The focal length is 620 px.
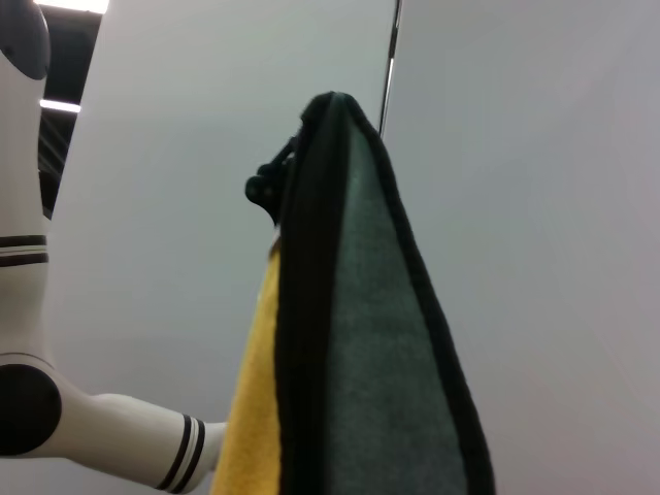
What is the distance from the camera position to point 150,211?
76.4 cm

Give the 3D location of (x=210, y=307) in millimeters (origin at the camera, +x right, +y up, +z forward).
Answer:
(-147, -69, 731)

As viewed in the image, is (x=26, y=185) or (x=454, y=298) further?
(x=454, y=298)

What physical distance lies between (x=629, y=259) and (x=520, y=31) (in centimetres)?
33.6

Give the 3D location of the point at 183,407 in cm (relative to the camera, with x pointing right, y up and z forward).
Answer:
(-17.2, -17.7, 70.1)

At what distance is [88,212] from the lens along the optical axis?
76.2 cm

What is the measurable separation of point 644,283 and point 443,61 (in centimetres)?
38.2

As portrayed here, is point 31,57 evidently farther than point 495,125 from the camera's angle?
No

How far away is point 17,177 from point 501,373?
1.810 feet

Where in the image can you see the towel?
[360,340]

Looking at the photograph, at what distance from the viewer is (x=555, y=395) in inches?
29.25

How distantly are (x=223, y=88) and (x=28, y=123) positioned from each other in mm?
408

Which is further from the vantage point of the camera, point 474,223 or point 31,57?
point 474,223

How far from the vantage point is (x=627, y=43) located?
86.3cm

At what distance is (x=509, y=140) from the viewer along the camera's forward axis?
80.8cm

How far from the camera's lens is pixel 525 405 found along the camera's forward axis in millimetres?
736

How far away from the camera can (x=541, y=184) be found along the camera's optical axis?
79.8 cm

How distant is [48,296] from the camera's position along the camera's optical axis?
0.733 m
